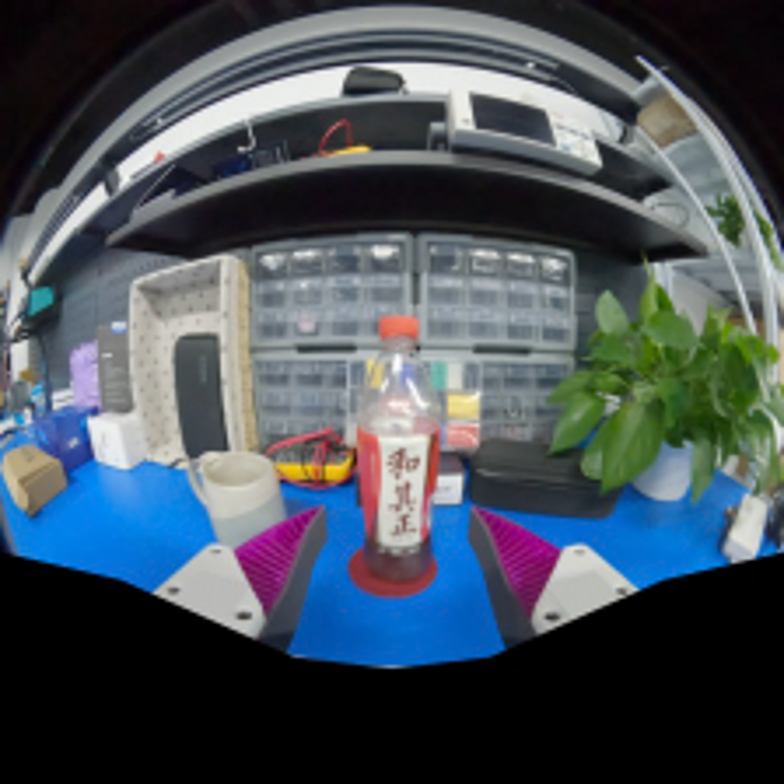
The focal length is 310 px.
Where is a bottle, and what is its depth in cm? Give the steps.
Position in the image: (397, 418)
Opposite edges: (358, 449), (435, 449)
Size in the image = 435 - 358 = 77 px
Physical size ~ 5.3 cm
Depth = focal length * physical size / size in the image = 310 * 5.3 / 77 = 21.3 cm
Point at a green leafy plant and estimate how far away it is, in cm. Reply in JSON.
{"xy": [642, 369], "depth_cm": 28.4}
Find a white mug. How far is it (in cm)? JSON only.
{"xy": [239, 491], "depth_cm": 22.2}
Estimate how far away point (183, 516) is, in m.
0.314
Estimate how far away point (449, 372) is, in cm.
43.3
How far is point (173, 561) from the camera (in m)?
0.223
